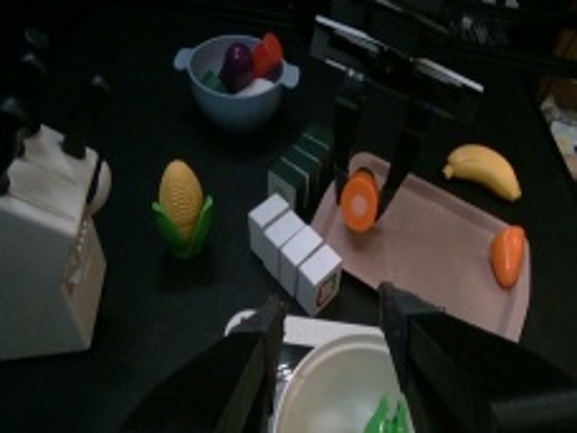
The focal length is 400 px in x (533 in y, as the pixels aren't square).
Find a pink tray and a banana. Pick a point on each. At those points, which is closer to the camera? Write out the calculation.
Pink tray: at (431, 244), depth ≈ 47.1 cm
Banana: at (477, 163), depth ≈ 52.4 cm
Comparison: 47.1 < 52.4
Closer to the camera: pink tray
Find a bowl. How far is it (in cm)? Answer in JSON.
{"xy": [241, 112], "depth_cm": 50.2}
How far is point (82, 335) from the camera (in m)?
0.336
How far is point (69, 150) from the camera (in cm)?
29.7
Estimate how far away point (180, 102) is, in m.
0.571
